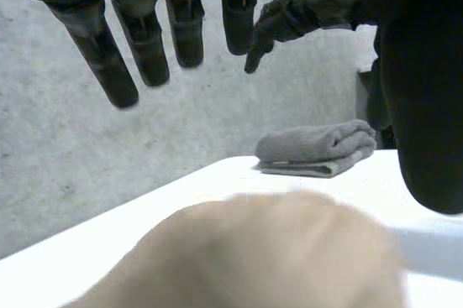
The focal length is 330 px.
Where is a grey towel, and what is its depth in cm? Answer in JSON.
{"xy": [322, 152], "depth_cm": 57.8}
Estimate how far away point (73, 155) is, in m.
0.65
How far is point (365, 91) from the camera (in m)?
1.71
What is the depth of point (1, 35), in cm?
56.4
